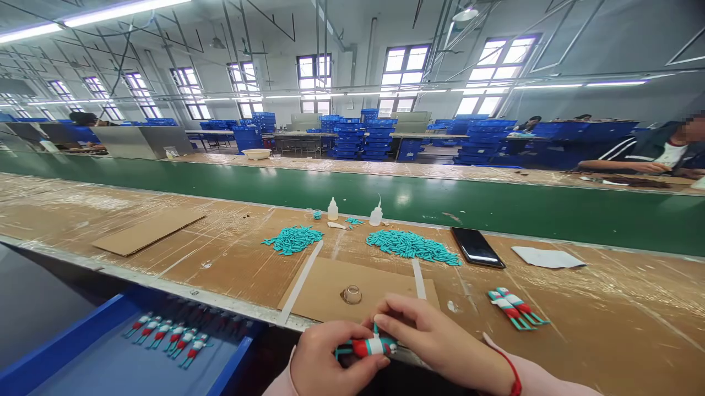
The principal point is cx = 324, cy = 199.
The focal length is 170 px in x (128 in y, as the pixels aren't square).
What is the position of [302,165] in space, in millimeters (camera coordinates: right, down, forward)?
(-181, -363, 1390)

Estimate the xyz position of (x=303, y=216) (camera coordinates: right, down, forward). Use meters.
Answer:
(-0.080, 0.081, 0.631)

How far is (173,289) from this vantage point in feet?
1.24

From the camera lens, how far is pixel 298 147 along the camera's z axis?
189.03 inches

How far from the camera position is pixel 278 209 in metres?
0.69

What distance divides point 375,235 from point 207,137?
8583 mm

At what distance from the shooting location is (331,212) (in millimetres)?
592

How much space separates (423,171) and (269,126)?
4.78m

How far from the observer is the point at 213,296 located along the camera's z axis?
1.167 feet

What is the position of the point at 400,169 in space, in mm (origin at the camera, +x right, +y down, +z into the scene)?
(544, -281, 1248)

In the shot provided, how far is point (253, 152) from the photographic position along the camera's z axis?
5.254ft

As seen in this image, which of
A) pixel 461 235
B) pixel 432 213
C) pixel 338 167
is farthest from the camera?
pixel 338 167

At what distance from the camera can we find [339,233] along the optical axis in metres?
0.54

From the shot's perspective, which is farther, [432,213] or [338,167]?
[338,167]

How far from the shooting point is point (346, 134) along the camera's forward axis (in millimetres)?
3736

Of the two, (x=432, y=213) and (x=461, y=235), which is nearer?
(x=461, y=235)

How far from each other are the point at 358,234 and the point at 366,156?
3.64 metres

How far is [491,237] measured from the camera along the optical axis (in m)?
0.53

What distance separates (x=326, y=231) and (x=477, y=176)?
115.0 centimetres

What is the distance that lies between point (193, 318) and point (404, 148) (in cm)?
476.1

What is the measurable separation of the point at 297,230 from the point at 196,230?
34.0 cm

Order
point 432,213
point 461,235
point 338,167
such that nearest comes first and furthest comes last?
point 461,235
point 432,213
point 338,167
